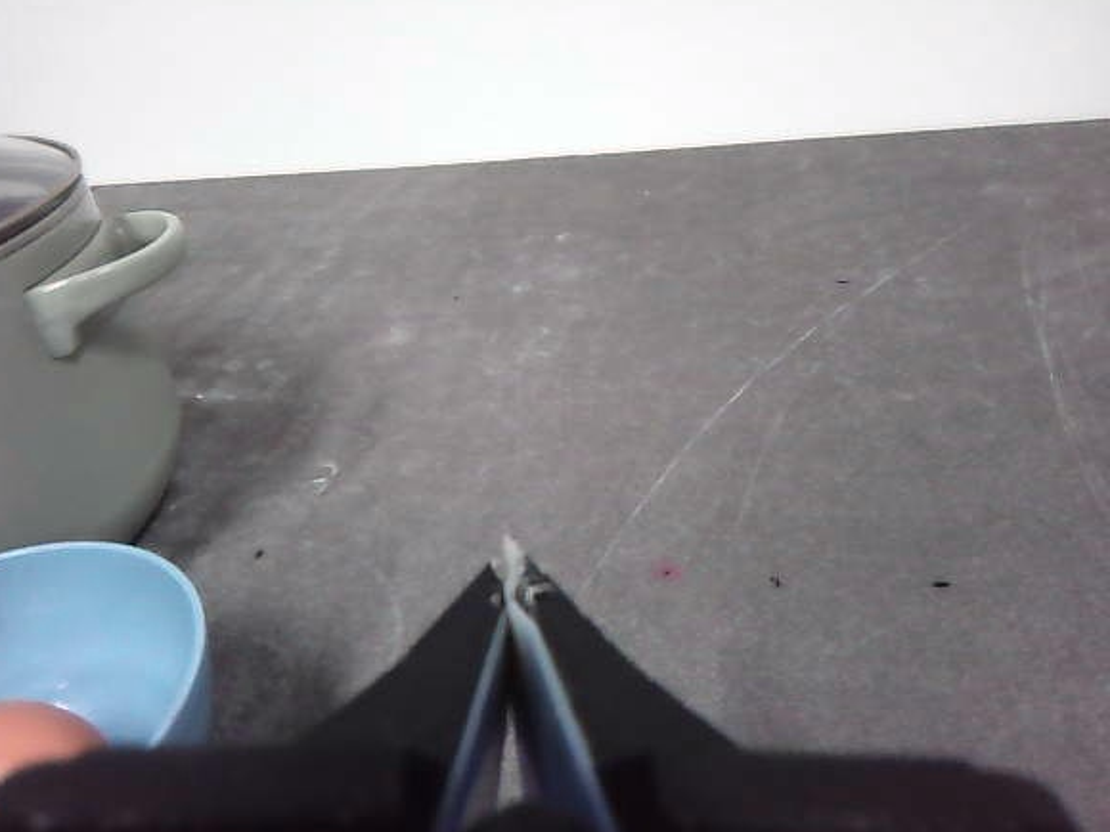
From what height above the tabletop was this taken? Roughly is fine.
22 cm
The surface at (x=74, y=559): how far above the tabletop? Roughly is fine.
5 cm
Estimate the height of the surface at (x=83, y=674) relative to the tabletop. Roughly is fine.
2 cm
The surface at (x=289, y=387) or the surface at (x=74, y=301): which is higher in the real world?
the surface at (x=74, y=301)
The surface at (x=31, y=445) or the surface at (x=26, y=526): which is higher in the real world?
the surface at (x=31, y=445)
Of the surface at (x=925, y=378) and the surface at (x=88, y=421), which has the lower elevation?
the surface at (x=925, y=378)
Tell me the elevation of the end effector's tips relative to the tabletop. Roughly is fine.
13 cm
